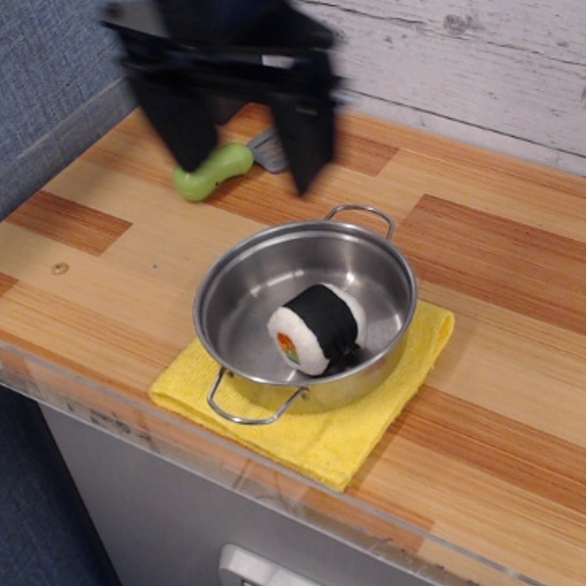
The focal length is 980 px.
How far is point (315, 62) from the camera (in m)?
0.34
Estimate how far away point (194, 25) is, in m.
0.34
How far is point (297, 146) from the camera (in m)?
0.36
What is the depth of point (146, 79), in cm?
37.0
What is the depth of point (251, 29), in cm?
34.8
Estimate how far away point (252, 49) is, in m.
0.34
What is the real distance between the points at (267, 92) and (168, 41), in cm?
3.9
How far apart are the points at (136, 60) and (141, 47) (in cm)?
0.5
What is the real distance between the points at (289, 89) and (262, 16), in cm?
3.1
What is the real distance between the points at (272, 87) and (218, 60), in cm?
2.9
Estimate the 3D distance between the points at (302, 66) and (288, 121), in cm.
2.0
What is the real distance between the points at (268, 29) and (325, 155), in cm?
5.9
